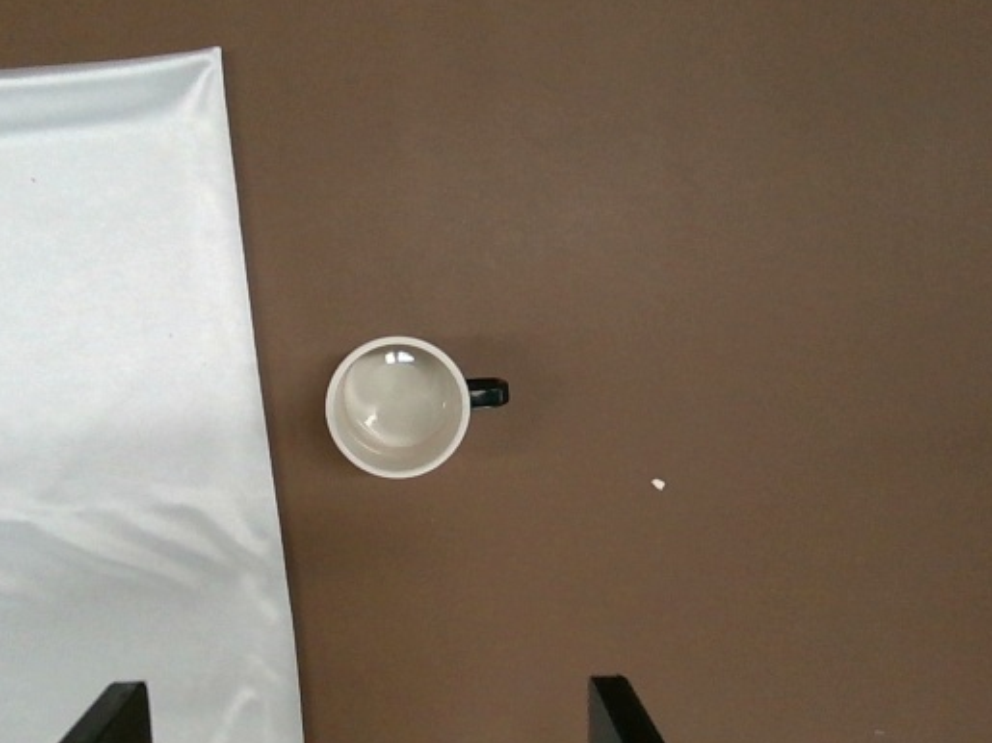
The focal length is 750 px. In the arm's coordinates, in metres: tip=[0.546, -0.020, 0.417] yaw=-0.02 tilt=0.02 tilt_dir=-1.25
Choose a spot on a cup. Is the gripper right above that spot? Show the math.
Cup: at (401, 401)
Spot straight below the gripper: (398, 425)
Error right in the image ≈ 0.003 m
Error up in the image ≈ 0.019 m
Image right, in the arm's axes = (cos(yaw), sin(yaw)) = (cos(-0.02), sin(-0.02)) = (1.000, -0.020)
Image up, in the arm's axes = (-sin(yaw), cos(yaw)) = (0.020, 1.000)
Move = error right × image right + error up × image up = 0.003 × (1.000, -0.020) + 0.019 × (0.020, 1.000) = (0.003, 0.019) m
New position = tip + move = (0.546, -0.020) + (0.003, 0.019) = (0.549, -0.001) m
Length of the move = √(0.003² + 0.019²) = 0.019 m
Lined up (within 0.02 m)? 0.019 < 0.02, so yes
